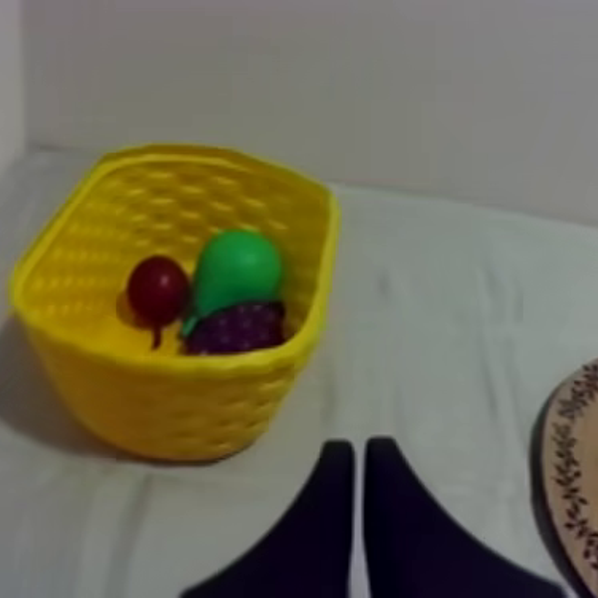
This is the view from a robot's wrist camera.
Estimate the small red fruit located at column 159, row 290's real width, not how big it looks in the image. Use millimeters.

Something like 48 mm.

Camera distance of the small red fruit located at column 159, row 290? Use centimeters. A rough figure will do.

42 cm, roughly.

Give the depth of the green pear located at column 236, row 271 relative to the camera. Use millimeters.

I'd say 431 mm.

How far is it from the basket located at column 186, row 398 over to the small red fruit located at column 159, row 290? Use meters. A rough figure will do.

It comes to 0.14 m.

